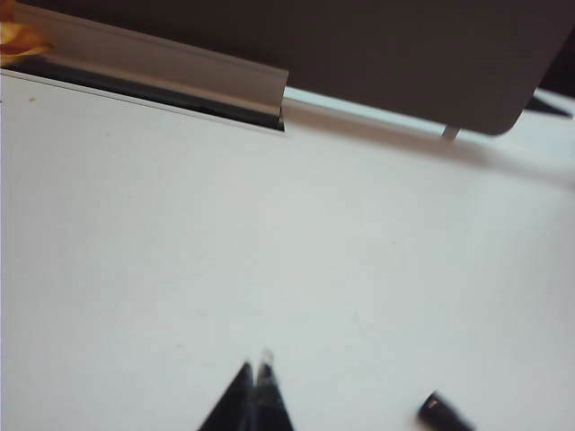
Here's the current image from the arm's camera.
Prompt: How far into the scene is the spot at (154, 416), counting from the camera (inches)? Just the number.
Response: 8.5

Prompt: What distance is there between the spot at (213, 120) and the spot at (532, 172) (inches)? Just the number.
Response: 21.8

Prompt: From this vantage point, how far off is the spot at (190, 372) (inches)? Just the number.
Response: 9.5

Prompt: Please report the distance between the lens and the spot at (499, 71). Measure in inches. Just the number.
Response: 26.1

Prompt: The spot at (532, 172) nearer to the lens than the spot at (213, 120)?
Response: Nope

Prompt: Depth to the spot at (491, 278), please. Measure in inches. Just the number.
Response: 16.2

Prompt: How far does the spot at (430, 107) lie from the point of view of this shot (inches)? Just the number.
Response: 27.2

